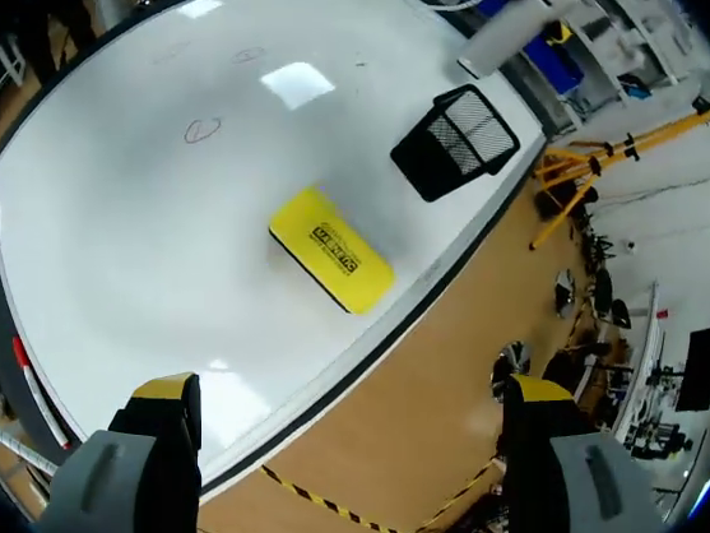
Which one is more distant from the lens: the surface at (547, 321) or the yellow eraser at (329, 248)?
the surface at (547, 321)
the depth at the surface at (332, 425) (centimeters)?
around 98.0 centimeters
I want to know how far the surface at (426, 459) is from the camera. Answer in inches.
around 43.0 inches
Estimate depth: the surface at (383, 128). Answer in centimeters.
around 27.3 centimeters
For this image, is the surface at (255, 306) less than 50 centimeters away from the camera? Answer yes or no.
yes
